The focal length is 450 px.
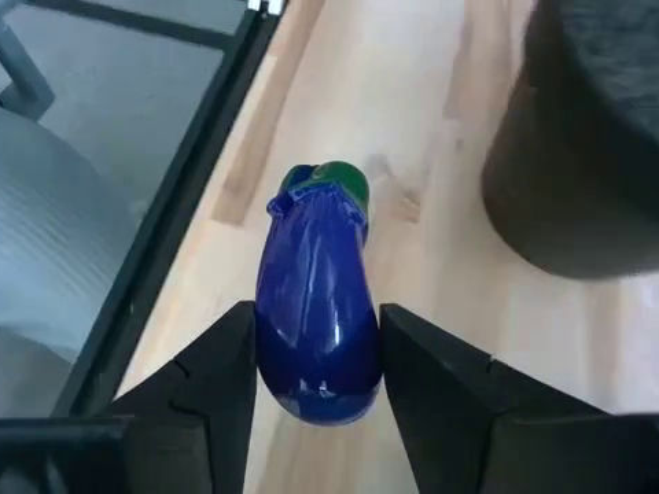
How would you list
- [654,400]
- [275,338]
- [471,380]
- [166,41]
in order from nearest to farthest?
[471,380] < [275,338] < [654,400] < [166,41]

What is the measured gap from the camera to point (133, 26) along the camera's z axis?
1325 mm

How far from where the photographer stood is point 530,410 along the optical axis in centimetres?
6.3

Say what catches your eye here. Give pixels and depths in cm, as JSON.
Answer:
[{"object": "purple toy eggplant", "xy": [316, 275], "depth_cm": 9.9}]

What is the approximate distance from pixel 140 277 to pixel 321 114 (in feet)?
0.38

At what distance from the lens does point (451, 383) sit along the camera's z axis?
0.07 metres

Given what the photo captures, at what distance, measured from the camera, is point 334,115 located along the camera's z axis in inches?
8.78

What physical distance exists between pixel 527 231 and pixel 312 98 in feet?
0.39

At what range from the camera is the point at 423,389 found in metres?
0.08

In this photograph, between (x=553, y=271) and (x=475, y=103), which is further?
(x=475, y=103)

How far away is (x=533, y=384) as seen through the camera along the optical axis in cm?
7.0

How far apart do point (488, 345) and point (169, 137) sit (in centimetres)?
116.4

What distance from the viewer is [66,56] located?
1272 millimetres

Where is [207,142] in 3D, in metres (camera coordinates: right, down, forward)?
(-0.059, -0.051, 0.212)

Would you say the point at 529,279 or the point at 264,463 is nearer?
the point at 264,463

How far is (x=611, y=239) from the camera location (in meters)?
0.15

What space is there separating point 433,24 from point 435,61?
27 millimetres

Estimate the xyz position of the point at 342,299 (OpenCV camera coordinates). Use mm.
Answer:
(3, 12, 99)
